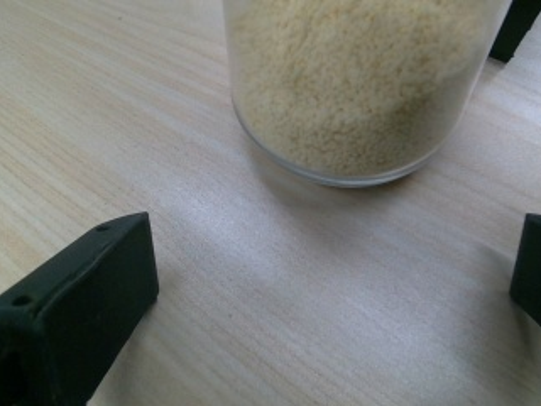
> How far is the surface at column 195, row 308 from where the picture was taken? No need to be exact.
Maybe 11 cm.
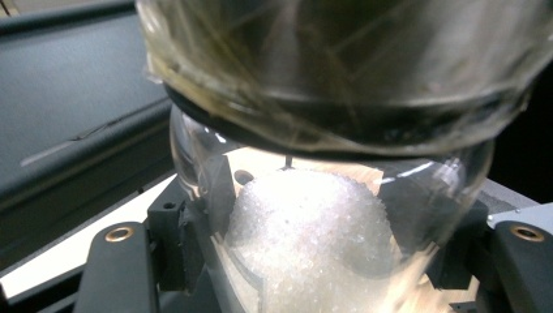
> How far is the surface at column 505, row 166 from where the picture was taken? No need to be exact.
Maybe 48 cm.
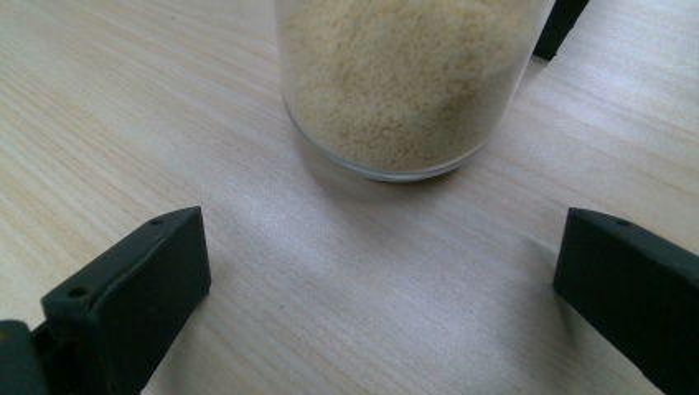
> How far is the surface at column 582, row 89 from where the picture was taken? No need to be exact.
Maybe 14 cm.
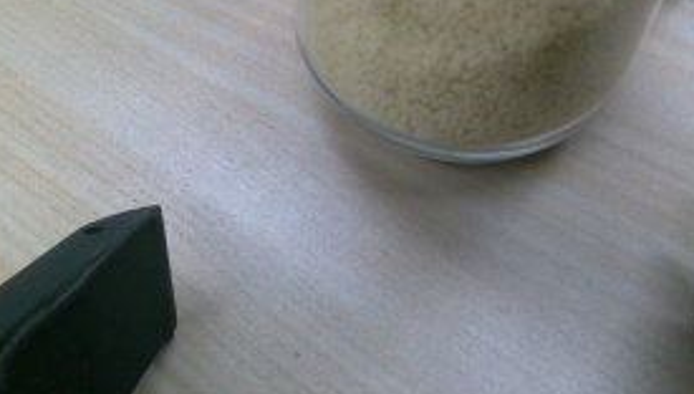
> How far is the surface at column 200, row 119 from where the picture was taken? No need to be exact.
Maybe 13 cm.
